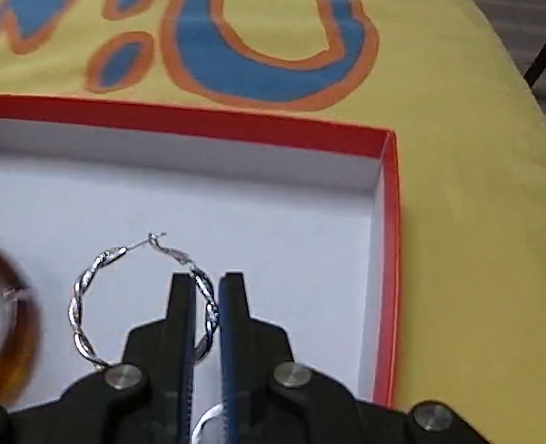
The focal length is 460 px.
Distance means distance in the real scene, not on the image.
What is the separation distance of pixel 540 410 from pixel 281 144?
15.2 cm

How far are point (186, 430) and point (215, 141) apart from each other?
123 millimetres

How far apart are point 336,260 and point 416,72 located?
0.134m

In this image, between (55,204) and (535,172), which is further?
(535,172)

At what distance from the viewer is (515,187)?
0.689ft

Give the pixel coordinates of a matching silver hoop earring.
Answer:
(95, 299)

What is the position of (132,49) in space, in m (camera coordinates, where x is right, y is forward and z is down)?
(-0.076, 0.231, -0.094)

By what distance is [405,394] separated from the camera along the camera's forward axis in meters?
0.155

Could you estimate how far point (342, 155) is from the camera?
174 mm

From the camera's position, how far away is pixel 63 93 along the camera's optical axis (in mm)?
217

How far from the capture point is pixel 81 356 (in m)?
0.157

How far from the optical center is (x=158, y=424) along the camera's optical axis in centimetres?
7.3

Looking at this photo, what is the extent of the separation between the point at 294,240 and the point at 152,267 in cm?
5.7

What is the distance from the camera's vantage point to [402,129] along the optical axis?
0.725 ft

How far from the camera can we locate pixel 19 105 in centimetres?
17.4

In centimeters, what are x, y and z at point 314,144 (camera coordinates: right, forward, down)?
(1.6, 17.2, -2.9)

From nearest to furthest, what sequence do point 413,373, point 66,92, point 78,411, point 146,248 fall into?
point 78,411 → point 413,373 → point 146,248 → point 66,92

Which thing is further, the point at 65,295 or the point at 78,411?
the point at 65,295
